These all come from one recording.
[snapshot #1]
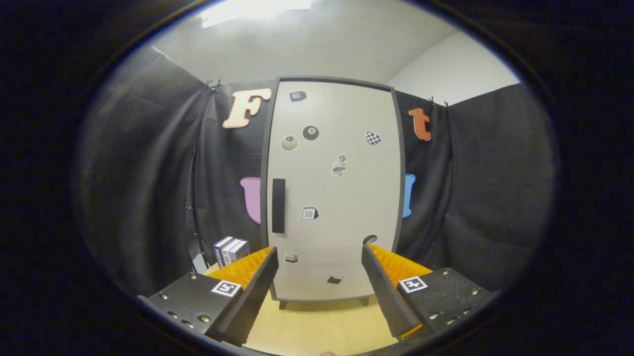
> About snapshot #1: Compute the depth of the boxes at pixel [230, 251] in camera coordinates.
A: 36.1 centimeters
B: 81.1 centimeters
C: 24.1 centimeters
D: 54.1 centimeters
D
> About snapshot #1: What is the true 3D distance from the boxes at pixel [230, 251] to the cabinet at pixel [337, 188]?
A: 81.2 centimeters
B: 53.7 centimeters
B
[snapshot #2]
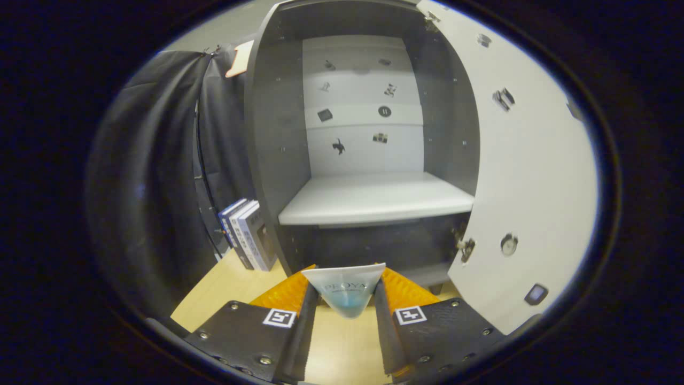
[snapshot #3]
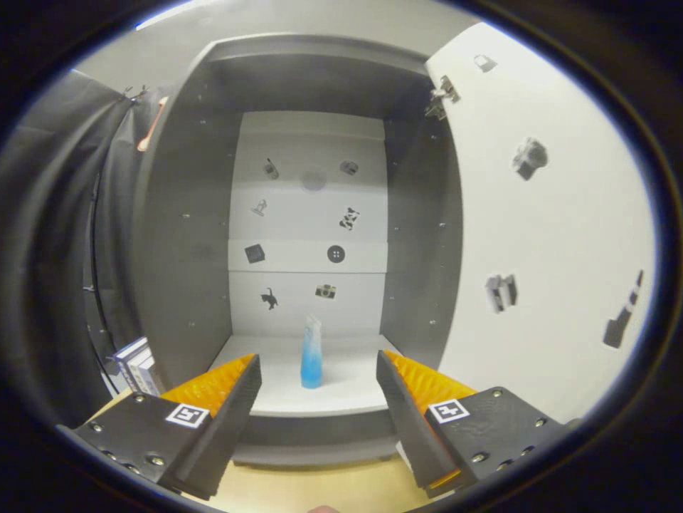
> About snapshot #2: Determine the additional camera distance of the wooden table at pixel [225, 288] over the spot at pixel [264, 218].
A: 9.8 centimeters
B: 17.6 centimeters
B
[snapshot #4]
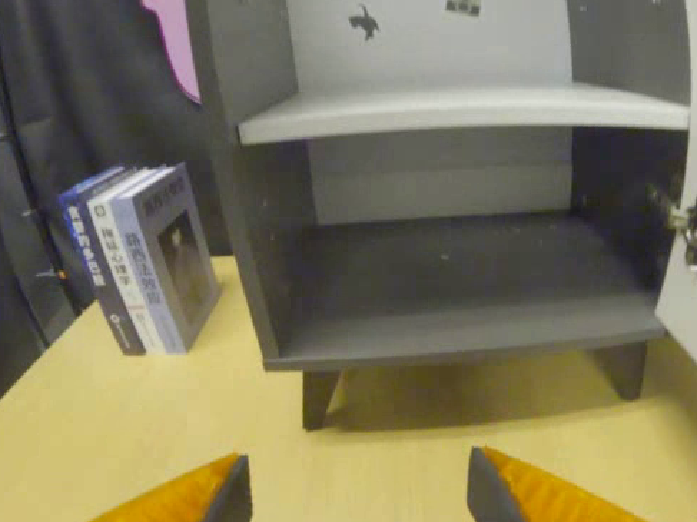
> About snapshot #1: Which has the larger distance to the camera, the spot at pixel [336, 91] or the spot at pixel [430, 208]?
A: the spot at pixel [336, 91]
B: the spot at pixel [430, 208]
B
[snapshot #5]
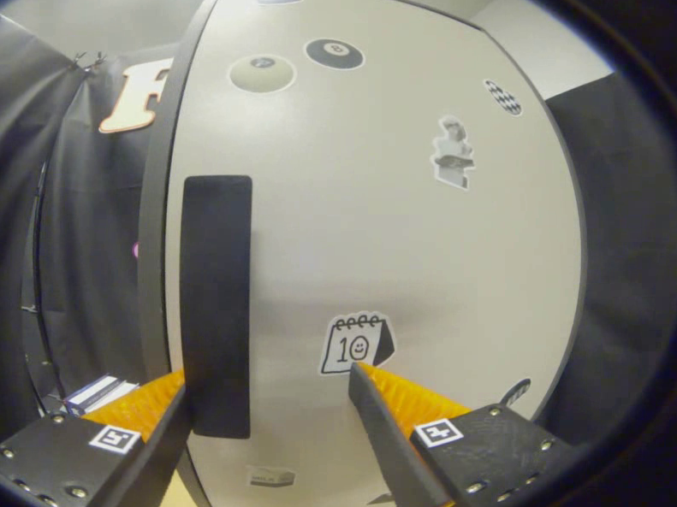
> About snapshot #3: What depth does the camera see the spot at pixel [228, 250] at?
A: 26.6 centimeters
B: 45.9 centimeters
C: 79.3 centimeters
B
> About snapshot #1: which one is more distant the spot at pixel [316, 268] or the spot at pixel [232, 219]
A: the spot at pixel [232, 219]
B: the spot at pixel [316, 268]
A
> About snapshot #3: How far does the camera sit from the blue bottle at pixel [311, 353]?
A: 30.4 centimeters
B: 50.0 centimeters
A
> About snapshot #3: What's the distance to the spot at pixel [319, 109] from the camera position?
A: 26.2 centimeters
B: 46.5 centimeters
B
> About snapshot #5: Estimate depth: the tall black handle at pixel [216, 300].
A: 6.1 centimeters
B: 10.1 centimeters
B
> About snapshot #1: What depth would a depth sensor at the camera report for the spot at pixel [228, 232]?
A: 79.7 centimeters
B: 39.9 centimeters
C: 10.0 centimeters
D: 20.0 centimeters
A
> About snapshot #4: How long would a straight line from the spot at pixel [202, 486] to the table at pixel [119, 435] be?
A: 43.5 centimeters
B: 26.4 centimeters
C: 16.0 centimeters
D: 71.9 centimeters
A
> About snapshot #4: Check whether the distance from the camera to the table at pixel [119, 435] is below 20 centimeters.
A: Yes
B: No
B
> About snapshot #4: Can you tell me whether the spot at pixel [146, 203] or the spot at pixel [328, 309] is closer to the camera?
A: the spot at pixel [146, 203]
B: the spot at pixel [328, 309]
B
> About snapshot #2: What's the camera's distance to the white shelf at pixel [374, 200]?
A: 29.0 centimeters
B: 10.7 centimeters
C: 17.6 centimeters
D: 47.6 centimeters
A
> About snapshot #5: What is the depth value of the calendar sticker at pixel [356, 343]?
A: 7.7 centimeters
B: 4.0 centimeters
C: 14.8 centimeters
C
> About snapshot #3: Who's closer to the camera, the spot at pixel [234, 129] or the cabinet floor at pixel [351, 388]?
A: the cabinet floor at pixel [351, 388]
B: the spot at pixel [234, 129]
A
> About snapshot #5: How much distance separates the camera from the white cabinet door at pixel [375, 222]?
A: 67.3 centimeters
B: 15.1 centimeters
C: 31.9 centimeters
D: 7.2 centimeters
B
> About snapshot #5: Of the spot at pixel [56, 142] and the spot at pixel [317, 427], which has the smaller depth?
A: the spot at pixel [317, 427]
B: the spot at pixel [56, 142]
A
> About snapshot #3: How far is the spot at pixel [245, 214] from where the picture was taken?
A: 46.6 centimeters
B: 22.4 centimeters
A
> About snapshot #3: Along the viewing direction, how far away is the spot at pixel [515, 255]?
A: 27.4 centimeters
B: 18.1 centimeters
B
